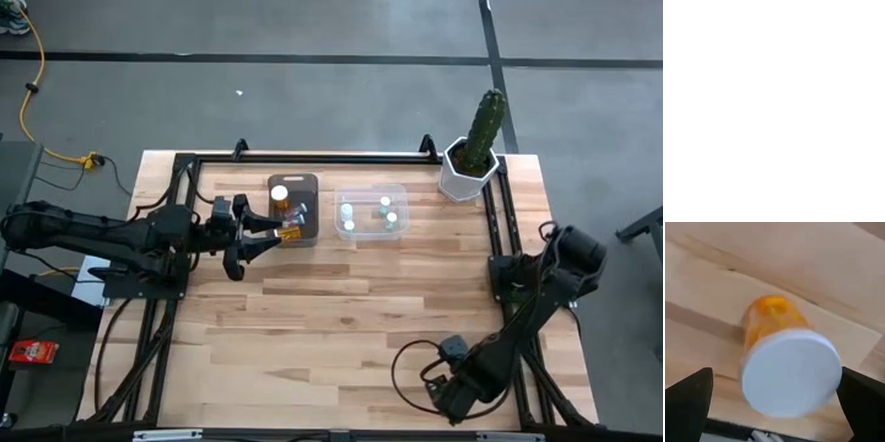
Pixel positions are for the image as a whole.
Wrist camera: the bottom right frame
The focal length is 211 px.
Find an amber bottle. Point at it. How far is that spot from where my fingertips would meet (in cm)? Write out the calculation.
Where the fingertips would meet: at (777, 374), depth ≈ 10.9 cm
Amber bottle: at (788, 365), depth ≈ 8.7 cm
Forward = object depth − fingertip depth = 8.7 − 10.9 = -2.2 cm
Right of the fingertips ≈ 0.2 cm
Down from the fingertips ≈ -0.8 cm
Straight-line distance = √(forward² + right² + down²) = √((-2.2)² + 0.2² + (-0.8)²) = 2.3 cm
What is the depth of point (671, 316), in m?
0.14
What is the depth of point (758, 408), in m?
0.10
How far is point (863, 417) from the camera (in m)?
0.08
